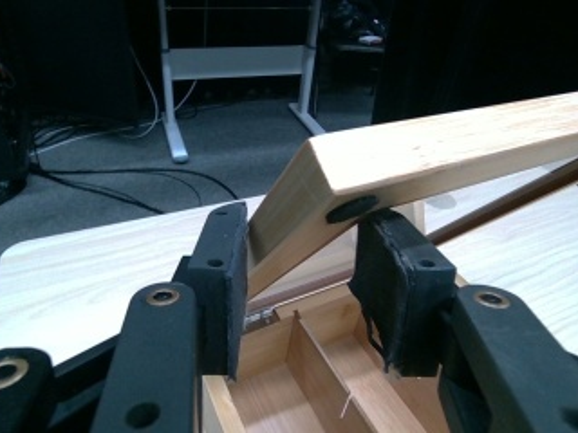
Along the camera's viewing axis, the pale lid at x=472, y=143 is 3.4 inches out.
Comparing how far the surface at x=257, y=69 and the surface at x=85, y=197 are from the camera, the farther is the surface at x=257, y=69.
The depth of the surface at x=419, y=318 is 3.1 inches.
The camera sees the surface at x=2, y=260 at a depth of 15.4 inches.
From the viewpoint of this photo, the surface at x=448, y=53 is 60.4 inches away.
